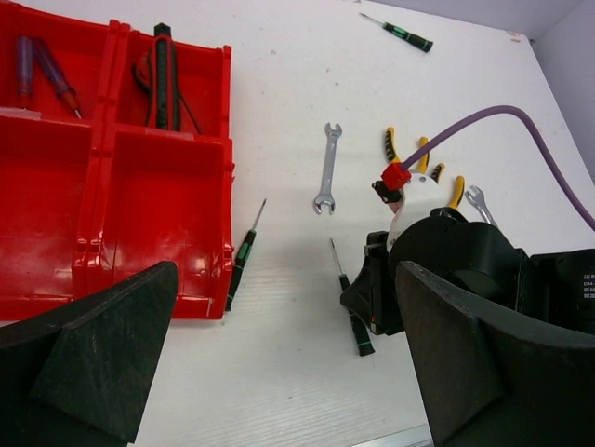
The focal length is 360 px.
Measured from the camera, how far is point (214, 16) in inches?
20.99

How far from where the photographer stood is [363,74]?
23.36 inches

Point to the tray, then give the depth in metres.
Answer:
[149,196], 0.404 metres

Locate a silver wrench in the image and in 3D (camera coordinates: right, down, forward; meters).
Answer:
[326, 168], at (0.037, -0.083, 0.503)

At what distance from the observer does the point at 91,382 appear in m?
0.090

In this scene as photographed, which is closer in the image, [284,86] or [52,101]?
[52,101]

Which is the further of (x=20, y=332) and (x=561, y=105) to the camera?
(x=561, y=105)

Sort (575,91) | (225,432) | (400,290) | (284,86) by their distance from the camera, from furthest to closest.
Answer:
(575,91)
(284,86)
(225,432)
(400,290)

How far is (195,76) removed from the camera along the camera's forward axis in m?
0.479

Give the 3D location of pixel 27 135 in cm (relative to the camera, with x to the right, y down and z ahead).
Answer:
(-25.2, -8.6, 33.2)

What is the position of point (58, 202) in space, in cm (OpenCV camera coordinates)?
(-25.0, -2.7, 37.1)

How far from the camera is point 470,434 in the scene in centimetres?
8.7

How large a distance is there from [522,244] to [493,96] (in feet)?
0.991

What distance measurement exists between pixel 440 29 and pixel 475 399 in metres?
0.800

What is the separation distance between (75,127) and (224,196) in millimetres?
147

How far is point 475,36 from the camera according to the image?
74.5 cm

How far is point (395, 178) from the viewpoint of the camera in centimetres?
32.1

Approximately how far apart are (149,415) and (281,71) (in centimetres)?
47.0

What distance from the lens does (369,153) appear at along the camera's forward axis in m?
0.540

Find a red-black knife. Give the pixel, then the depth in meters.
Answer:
[164,79], 0.414 meters
